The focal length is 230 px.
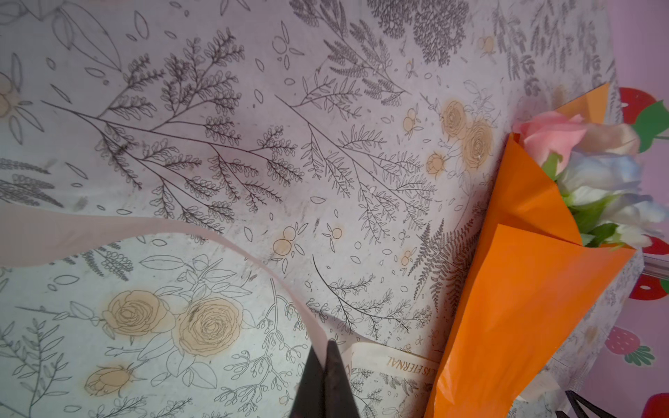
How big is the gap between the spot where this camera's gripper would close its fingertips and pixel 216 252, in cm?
8.7

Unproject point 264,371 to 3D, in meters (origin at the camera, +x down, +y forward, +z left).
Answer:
(0.107, 0.175, 0.045)

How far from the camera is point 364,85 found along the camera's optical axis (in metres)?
0.160

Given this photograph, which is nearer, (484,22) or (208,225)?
(208,225)

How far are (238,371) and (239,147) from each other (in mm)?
143

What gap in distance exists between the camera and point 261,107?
0.446ft

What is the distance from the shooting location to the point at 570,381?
1.695 feet

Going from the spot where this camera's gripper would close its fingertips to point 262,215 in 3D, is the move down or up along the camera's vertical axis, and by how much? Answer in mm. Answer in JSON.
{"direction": "up", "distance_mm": 53}

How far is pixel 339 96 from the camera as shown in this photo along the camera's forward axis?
154mm

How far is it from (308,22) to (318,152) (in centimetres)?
6.9

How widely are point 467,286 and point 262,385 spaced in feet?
0.633

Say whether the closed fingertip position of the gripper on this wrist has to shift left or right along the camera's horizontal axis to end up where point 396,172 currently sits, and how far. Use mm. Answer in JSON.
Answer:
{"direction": "right", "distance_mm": 59}

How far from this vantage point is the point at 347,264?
0.186 meters

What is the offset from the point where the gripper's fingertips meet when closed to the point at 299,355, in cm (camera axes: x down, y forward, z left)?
(5.0, 9.1, 1.9)

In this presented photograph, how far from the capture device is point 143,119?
11.5 centimetres

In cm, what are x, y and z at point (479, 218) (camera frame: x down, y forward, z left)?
(-0.1, 24.8, -16.5)

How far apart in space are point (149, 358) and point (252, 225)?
3.73 inches

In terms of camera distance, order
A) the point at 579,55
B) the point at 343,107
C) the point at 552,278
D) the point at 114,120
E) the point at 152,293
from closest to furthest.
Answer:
the point at 114,120, the point at 152,293, the point at 343,107, the point at 552,278, the point at 579,55

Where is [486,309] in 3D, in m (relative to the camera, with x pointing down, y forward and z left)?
(0.081, 0.226, -0.157)

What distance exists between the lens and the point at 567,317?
30.6cm

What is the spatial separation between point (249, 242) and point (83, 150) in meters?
0.088

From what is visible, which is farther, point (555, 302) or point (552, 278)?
point (555, 302)

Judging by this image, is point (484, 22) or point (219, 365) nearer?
point (219, 365)

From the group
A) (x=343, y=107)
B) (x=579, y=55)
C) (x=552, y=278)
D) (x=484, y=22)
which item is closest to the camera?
(x=343, y=107)

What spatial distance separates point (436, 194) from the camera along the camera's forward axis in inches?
8.37

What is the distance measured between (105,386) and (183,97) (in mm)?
157

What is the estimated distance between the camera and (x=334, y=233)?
0.175 meters
